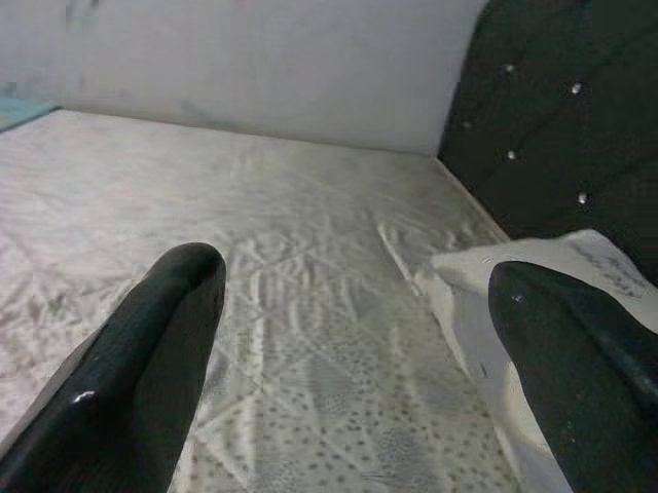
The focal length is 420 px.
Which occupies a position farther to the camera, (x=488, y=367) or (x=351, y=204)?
(x=351, y=204)

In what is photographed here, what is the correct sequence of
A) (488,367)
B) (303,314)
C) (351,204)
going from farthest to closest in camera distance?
(351,204)
(303,314)
(488,367)

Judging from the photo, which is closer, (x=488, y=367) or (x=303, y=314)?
(x=488, y=367)

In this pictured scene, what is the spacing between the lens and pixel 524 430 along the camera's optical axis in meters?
0.454

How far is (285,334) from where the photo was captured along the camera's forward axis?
0.627m

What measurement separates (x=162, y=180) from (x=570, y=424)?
3.419 ft

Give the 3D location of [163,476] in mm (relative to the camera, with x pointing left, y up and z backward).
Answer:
(30, -40, -72)

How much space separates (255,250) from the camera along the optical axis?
80.8 cm

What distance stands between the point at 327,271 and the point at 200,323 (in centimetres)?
70.1

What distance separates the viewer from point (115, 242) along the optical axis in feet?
2.462

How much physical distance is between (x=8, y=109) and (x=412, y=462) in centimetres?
140.4

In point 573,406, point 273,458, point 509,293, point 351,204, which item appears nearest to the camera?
point 573,406

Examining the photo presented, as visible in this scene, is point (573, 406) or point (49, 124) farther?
point (49, 124)

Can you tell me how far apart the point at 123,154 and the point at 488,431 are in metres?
1.044

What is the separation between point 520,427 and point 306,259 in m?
0.470

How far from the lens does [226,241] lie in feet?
2.672

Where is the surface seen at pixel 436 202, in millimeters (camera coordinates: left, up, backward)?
(-282, 117, -1147)

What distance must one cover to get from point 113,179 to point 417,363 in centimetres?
78.8

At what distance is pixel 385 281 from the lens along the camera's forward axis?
79.4 cm

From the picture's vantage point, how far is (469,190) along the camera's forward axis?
4.067ft

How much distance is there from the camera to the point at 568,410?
0.074 metres

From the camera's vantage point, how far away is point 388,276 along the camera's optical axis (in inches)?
31.85

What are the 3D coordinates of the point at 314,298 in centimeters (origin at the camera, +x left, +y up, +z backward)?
(3.3, -9.0, -71.2)
